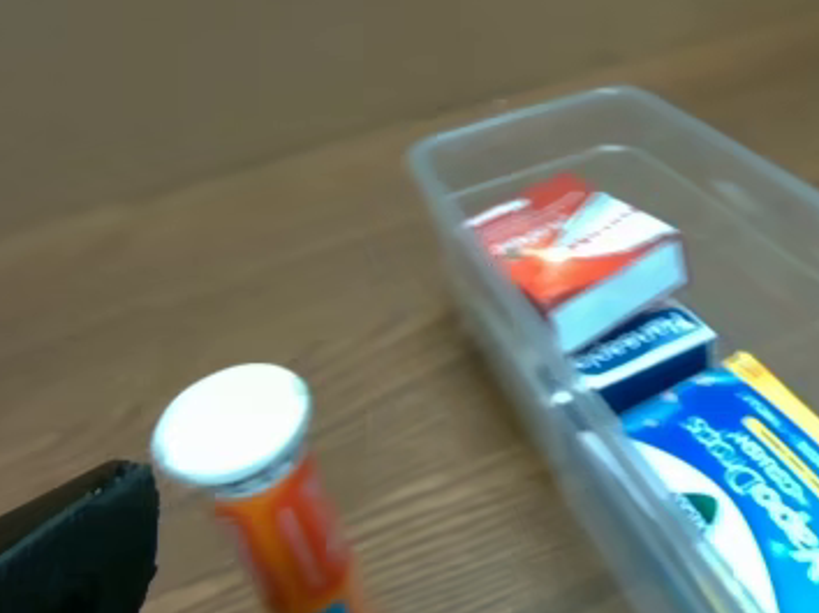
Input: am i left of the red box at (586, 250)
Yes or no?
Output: Yes
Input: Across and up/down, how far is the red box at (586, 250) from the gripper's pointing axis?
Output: Right: 1.2 inches; down: 2.8 inches
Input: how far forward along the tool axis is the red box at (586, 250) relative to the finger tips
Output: 8.4 inches
